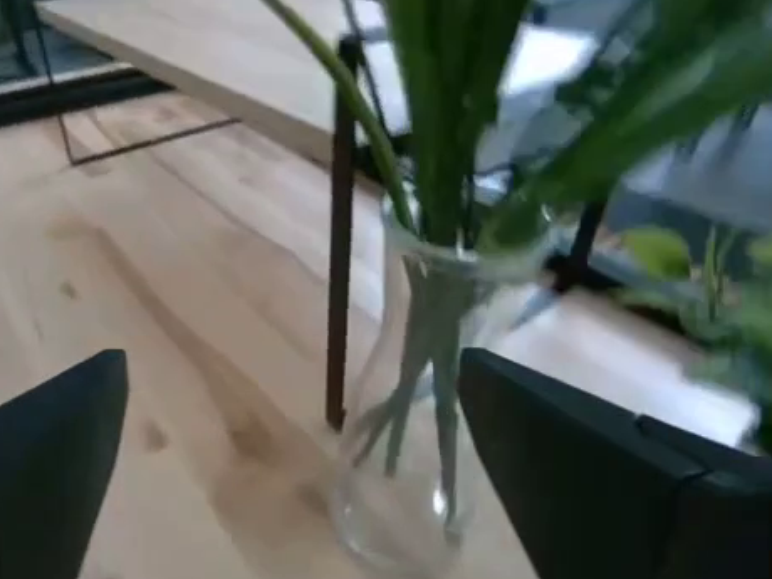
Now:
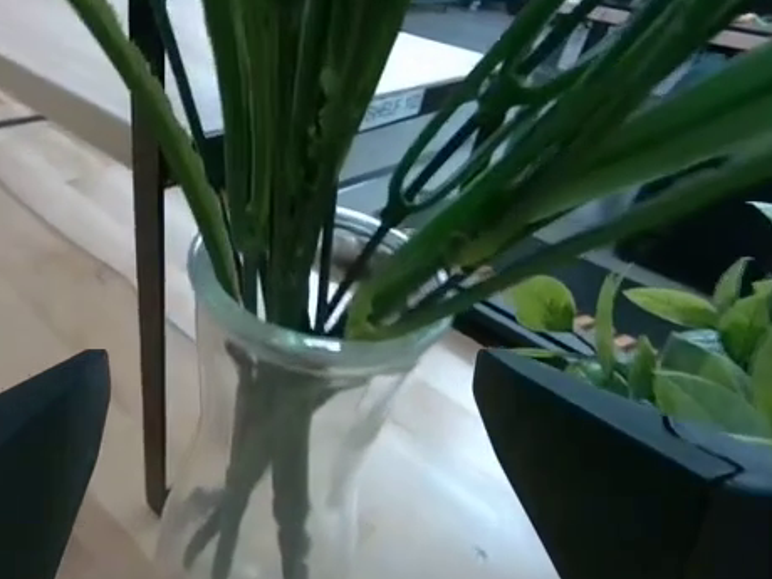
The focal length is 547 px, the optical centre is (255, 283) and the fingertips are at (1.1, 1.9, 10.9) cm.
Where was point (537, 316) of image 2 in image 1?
[657, 267]
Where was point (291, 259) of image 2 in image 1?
[449, 207]
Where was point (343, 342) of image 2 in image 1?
[480, 255]
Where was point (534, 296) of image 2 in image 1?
[653, 249]
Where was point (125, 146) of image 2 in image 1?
[310, 138]
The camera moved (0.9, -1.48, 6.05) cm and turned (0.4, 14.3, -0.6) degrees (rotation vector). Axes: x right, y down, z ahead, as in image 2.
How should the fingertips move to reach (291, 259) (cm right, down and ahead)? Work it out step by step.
Match in image 1: (449, 207)
Lens distortion: small
With the camera's turn undone = (449, 207) rotated by (-0.4, -14.3, 0.6) degrees = (306, 216)
Disparity in y = 216 - 259 = -43 px
Pixels from centre = 216 - 283 = -67 px
Depth = (focal length * move down - pixels from centre * move ahead) / disparity = (547 * (-1.48) - (-67) * 6.05) / (-43) = (-809.56 - (-405.35)) / (-43) = -404.21 / (-43) = 9.4 cm
Right of the camera = (x - centre x) * depth / focal length = (291 - 255) * 9.4 / 547 = 0.6 cm
Down from the camera = (y - centre y) * depth / focal length = (259 - 283) * 9.4 / 547 = -0.4 cm
Offset = (right, down, depth) - fingertips = (0.6, -0.4, 9.4) - (1.1, 1.9, 10.9) = (-0.5, -2.3, -1.5) cm
Between the fingers? no
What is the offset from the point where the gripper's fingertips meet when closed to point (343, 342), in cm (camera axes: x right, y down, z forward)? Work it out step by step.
Match in image 1: (480, 255)
Lens distortion: small
With the camera's turn undone = (480, 255) rotated by (-0.4, -14.3, 0.6) degrees = (333, 262)
Disparity in y = 262 - 342 = -80 px
Pixels from centre = 262 - 283 = -21 px
Depth = (focal length * move down - pixels from centre * move ahead) / disparity = (547 * (-1.48) - (-21) * 6.05) / (-80) = (-809.56 - (-127.05)) / (-80) = -682.51 / (-80) = 8.5 cm
Right of the camera = (x - centre x) * depth / focal length = (343 - 255) * 8.5 / 547 = 1.4 cm
Down from the camera = (y - centre y) * depth / focal length = (342 - 283) * 8.5 / 547 = 0.9 cm
Offset = (right, down, depth) - fingertips = (1.4, 0.9, 8.5) - (1.1, 1.9, 10.9) = (0.3, -1.0, -2.4) cm
Between the fingers? maybe
